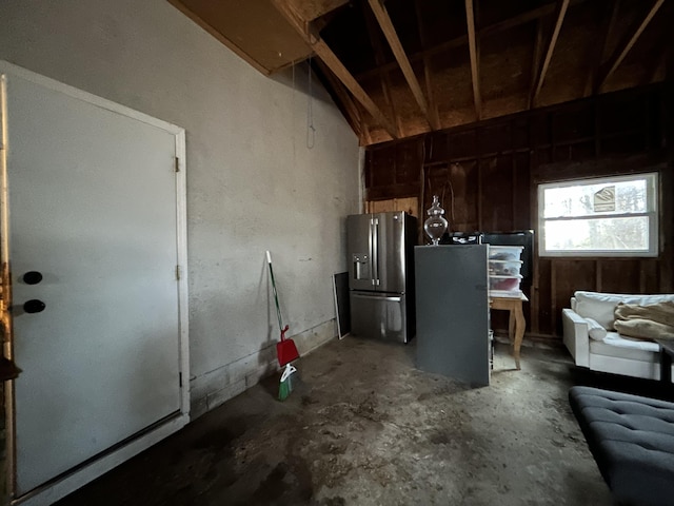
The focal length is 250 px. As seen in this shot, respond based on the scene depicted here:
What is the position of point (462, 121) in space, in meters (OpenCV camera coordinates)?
(2.02, -2.11, 4.09)

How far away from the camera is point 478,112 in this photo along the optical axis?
12.3ft

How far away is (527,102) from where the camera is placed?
12.0ft

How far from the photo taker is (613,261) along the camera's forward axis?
10.6 ft

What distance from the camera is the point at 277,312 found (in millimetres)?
2723

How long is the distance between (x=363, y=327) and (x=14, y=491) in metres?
3.18

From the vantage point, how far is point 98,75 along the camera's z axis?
149cm

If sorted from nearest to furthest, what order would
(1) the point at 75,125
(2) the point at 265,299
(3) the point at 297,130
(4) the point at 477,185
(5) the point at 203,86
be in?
1. (1) the point at 75,125
2. (5) the point at 203,86
3. (2) the point at 265,299
4. (3) the point at 297,130
5. (4) the point at 477,185

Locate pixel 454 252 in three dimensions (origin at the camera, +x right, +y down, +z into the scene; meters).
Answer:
(1.12, -0.01, 2.43)

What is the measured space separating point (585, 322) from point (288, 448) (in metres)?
2.85

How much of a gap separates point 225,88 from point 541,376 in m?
4.02

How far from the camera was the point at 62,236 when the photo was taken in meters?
1.36

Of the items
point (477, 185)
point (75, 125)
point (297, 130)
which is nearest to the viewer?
point (75, 125)

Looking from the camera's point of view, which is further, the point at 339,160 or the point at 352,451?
the point at 339,160

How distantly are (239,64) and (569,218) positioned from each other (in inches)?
174

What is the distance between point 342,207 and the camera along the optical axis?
406 cm

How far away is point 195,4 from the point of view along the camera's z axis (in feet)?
6.14

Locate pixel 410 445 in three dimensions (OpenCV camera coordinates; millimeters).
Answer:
(475, 1247, 1653)

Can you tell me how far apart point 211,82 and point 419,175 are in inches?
129

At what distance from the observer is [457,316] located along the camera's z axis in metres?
2.44

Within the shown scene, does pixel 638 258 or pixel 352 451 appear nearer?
pixel 352 451

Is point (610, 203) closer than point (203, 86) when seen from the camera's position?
No

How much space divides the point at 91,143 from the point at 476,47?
3.91 meters
